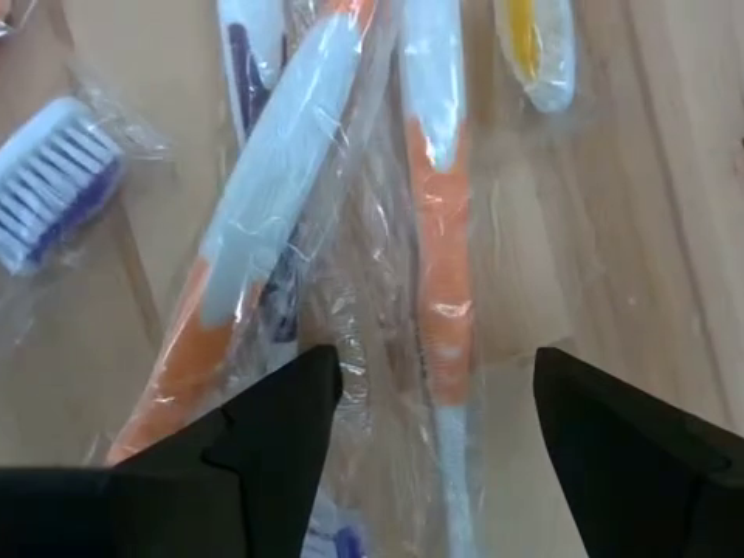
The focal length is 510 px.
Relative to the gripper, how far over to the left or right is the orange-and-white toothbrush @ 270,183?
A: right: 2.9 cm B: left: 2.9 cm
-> B
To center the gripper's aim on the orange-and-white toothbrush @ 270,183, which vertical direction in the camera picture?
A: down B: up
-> B
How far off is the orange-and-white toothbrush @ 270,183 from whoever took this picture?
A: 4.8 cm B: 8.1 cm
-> B
